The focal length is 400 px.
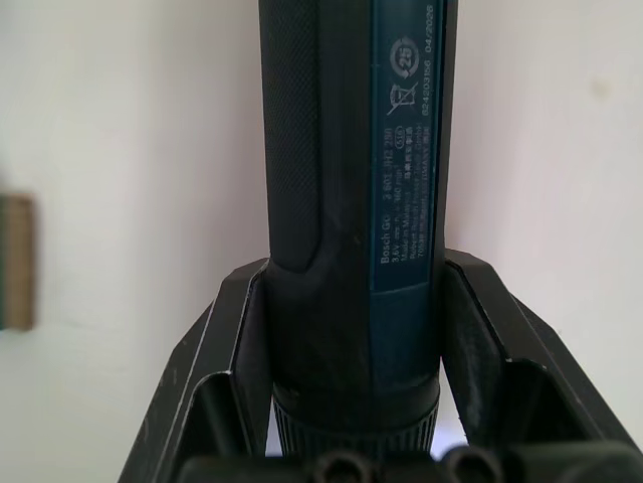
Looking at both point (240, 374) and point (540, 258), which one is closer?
point (240, 374)

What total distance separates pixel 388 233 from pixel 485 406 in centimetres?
3.3

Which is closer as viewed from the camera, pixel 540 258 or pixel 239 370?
pixel 239 370

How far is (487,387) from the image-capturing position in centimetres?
6.3

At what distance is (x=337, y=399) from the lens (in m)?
0.08

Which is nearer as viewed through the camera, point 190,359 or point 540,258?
point 190,359

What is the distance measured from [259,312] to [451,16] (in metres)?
0.06

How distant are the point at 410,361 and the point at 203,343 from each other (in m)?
0.04

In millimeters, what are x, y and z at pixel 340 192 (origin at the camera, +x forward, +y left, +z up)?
(66, -3, 8)

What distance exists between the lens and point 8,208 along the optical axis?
0.12m

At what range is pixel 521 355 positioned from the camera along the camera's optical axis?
6.0 cm

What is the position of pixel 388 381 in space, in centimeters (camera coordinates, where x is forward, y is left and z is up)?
(7.5, -1.2, -2.7)

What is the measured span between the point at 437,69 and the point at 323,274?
39 mm

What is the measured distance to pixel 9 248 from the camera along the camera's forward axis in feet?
0.38

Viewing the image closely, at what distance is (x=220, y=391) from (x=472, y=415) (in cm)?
4.4

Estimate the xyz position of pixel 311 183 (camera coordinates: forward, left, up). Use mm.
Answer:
(67, 2, 9)

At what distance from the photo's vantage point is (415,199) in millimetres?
67

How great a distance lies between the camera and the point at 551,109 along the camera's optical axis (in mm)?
97

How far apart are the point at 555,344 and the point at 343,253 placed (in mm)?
37

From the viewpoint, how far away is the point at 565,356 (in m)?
0.06

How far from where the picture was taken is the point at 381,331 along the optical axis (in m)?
0.07
